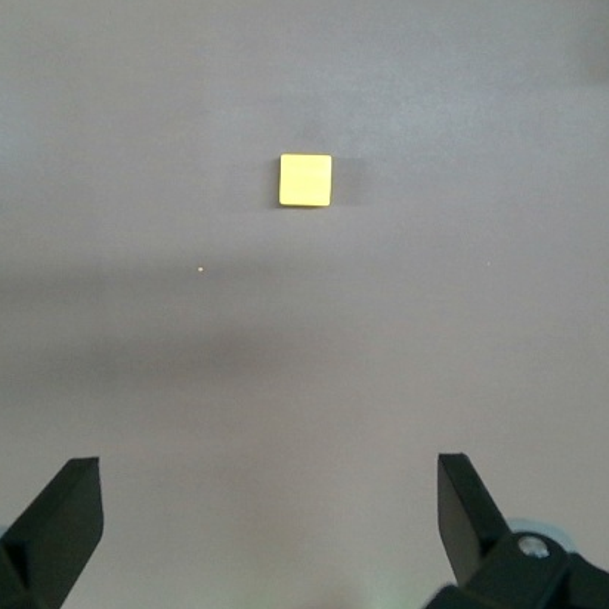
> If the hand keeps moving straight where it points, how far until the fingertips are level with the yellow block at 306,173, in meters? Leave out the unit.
0.409
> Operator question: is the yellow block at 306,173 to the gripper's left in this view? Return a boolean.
false
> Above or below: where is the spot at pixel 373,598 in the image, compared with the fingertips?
below
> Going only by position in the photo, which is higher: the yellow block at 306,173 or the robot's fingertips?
the yellow block at 306,173
